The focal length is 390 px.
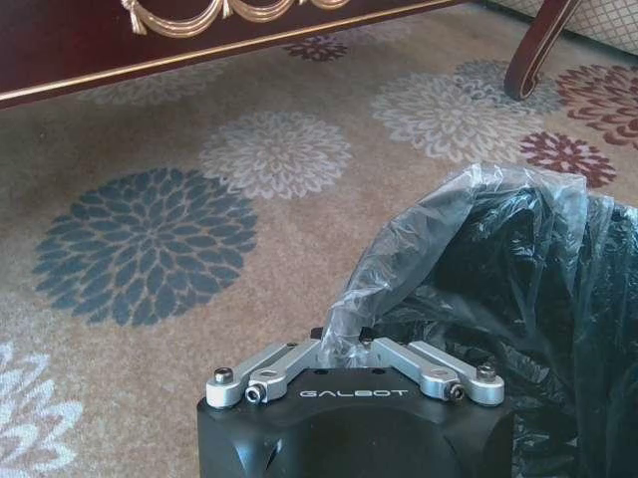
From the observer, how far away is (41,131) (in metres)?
0.89

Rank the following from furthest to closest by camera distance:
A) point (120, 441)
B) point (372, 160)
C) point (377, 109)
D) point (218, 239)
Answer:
point (377, 109) → point (372, 160) → point (218, 239) → point (120, 441)

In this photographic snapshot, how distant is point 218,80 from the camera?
42.86 inches

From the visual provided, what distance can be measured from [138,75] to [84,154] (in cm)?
47.4

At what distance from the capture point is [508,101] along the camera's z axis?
1.09 metres

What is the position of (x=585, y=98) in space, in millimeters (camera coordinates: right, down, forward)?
(767, -426, 1129)

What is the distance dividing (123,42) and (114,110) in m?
0.61

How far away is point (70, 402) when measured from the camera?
0.51m

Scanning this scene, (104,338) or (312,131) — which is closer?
(104,338)

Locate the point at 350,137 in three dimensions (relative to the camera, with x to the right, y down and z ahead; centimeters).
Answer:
(7.0, -25.3, 93.2)

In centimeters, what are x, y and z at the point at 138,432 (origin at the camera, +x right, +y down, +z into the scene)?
(-22.8, 23.5, 48.7)

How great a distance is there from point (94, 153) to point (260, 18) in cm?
54.2

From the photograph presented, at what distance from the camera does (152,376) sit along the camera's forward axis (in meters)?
0.53

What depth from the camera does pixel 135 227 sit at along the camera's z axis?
711mm

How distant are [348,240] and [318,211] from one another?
91 mm

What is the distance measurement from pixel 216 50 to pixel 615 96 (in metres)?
1.21

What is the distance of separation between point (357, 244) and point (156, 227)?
36.7cm

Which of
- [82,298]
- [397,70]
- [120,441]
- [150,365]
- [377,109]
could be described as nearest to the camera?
[120,441]

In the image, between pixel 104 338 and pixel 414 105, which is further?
pixel 414 105

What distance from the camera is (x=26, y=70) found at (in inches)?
15.78

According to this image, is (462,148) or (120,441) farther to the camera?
(462,148)

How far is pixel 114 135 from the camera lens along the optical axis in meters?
0.89

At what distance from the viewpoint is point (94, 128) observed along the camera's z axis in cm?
90.8
